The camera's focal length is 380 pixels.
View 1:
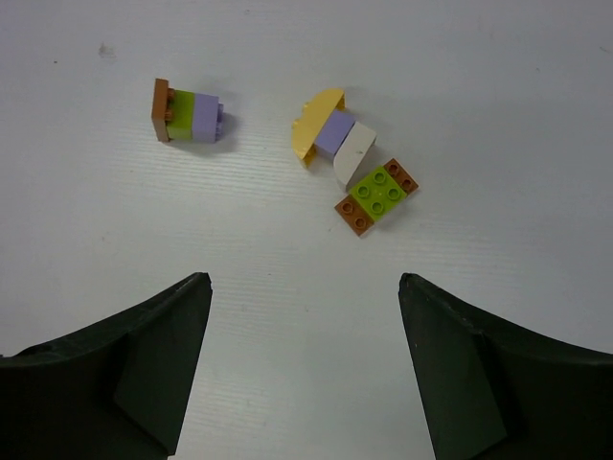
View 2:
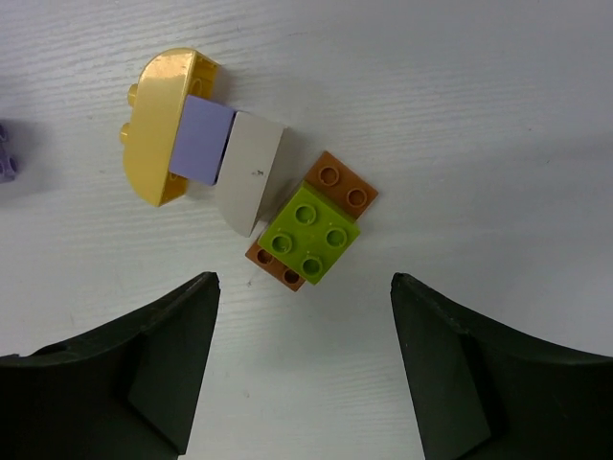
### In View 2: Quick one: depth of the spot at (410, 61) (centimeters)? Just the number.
16.5

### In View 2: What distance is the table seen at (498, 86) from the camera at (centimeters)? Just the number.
16.6

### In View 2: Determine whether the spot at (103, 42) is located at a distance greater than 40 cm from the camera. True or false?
False

